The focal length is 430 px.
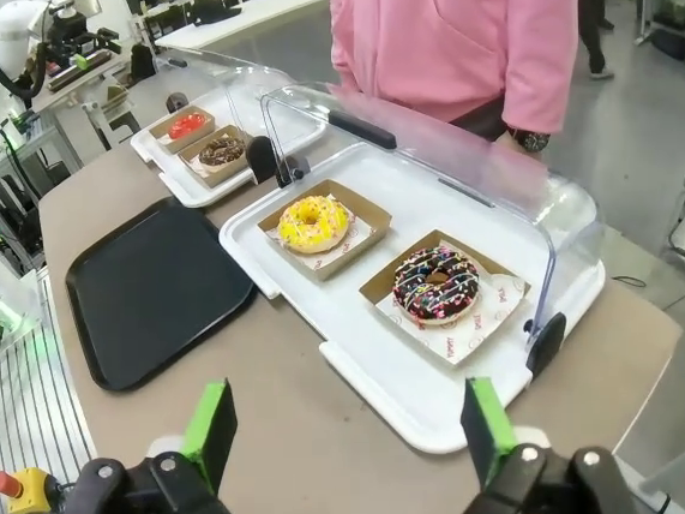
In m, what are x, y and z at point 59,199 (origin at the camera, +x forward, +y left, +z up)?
(0.879, 0.680, 0.137)

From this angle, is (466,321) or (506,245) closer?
(466,321)

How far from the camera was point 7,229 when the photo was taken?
1.76 meters

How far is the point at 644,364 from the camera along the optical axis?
1.189 ft

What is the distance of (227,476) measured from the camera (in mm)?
376

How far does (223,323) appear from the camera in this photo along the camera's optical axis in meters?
0.52

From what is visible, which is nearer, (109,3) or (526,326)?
(526,326)

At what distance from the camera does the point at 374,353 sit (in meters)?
0.44

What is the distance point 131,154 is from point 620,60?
3.22 m

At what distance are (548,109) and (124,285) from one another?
0.69 m

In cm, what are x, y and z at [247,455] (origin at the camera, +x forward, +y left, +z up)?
(38.9, 9.3, -19.6)

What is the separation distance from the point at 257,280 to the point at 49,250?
0.54 metres

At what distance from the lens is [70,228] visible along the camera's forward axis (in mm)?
770

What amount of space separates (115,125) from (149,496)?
3144mm

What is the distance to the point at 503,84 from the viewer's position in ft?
2.02

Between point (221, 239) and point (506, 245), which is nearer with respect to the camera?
point (506, 245)

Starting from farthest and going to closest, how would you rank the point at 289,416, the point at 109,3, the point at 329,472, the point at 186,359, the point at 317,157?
1. the point at 109,3
2. the point at 317,157
3. the point at 186,359
4. the point at 289,416
5. the point at 329,472

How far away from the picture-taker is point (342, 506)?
338 mm

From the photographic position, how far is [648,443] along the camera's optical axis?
0.94 meters

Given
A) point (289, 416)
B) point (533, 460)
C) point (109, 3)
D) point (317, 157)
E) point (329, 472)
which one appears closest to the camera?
point (533, 460)

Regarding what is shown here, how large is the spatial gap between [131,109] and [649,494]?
356.2 cm

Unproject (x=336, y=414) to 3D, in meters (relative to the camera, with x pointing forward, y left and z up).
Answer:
(0.405, 0.005, -0.155)

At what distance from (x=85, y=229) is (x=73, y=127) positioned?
126.31 inches
